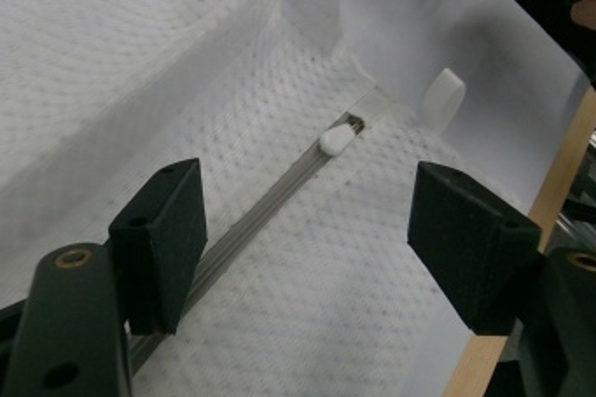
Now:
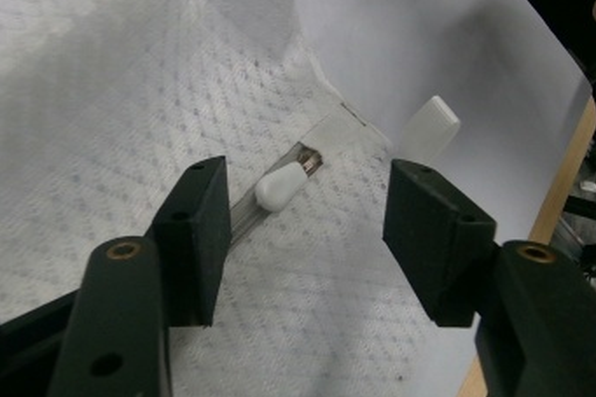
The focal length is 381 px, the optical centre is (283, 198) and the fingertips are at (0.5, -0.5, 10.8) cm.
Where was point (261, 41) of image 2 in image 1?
[316, 42]
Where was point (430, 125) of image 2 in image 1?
[443, 90]
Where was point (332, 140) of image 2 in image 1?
[371, 111]
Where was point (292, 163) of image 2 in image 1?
[344, 125]
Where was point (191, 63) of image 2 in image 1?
[270, 57]
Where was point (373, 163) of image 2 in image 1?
[402, 126]
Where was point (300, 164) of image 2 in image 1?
[349, 126]
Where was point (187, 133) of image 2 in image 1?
[269, 105]
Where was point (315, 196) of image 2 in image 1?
[361, 148]
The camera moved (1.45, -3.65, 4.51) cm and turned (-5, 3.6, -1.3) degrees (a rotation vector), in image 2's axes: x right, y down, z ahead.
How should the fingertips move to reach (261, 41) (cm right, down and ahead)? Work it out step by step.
Same point in image 1: (316, 42)
Lens distortion: small
Without the rotation = (316, 42) rotated by (5, -3.6, 1.3) degrees = (297, 3)
Shift in y = 3 − 41 = -38 px
Pixels from centre = 3 − 198 = -195 px
Depth = (focal length × move down − pixels from centre × move ahead) / shift = (381 × (-3.65) − (-195) × 4.51) / (-38) = (-1390.65 − (-879.45)) / (-38) = -511.2 / (-38) = 13.5 cm
Right of the camera = (x − centre x) × depth / focal length = (261 − 283) × 13.5 / 381 = -0.8 cm
Down from the camera = (y − centre y) × depth / focal length = (41 − 198) × 13.5 / 381 = -5.6 cm
Offset = (right, down, depth) − fingertips = (-0.8, -5.6, 13.5) − (0.5, -0.5, 10.8) = (-1.3, -5.1, 2.7) cm
Between the fingers? no
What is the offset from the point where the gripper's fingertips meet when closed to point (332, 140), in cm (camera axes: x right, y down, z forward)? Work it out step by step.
Same point in image 1: (371, 111)
Lens distortion: small
Without the rotation = (371, 111) rotated by (5, -3.6, 1.3) degrees = (350, 78)
Shift in y = 78 − 140 = -62 px
Pixels from centre = 78 − 198 = -120 px
Depth = (focal length × move down − pixels from centre × move ahead) / shift = (381 × (-3.65) − (-120) × 4.51) / (-62) = (-1390.65 − (-541.2)) / (-62) = -849.45 / (-62) = 13.7 cm
Right of the camera = (x − centre x) × depth / focal length = (332 − 283) × 13.7 / 381 = 1.8 cm
Down from the camera = (y − centre y) × depth / focal length = (140 − 198) × 13.7 / 381 = -2.1 cm
Offset = (right, down, depth) − fingertips = (1.8, -2.1, 13.7) − (0.5, -0.5, 10.8) = (1.3, -1.6, 2.9) cm
Between the fingers? no
